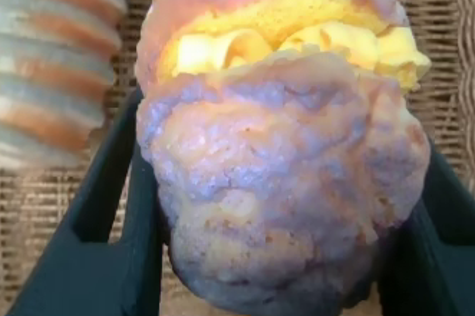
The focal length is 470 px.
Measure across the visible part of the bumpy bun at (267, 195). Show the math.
Physical size ≈ 4.7 cm
Endpoints: (167, 219), (427, 159)
Apparent size = √((427 - 167)² + (219 - 159)²) = 267 px
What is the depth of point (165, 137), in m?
0.083
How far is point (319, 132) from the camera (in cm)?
7.4
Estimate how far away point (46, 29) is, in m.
0.162
